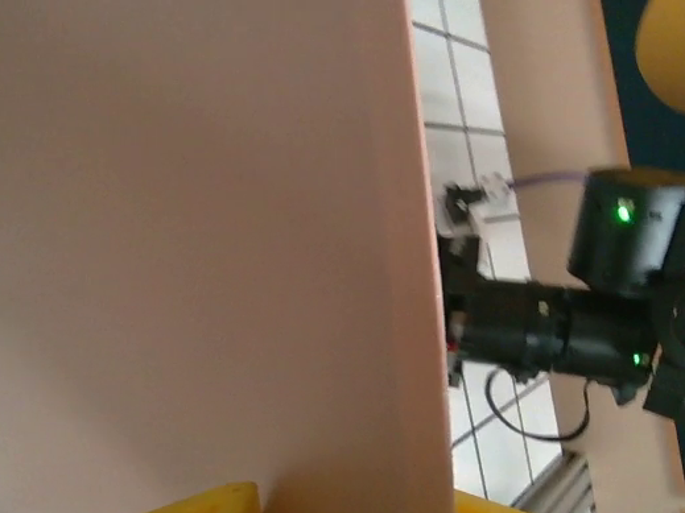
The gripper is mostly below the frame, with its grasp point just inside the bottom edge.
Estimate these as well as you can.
Operator: Is the brown card @ [173, 239] to your left, gripper-wise? Answer yes or no.
Robot: Yes.
Operator: In the gripper frame, how far must I translate up or down so I'm aligned with the brown card @ [173, 239]?
Robot: You need 4.1 cm up.
Operator: fingertips to the brown card @ [173, 239], forward component along the gripper's axis only?
Robot: 3.0 cm forward.
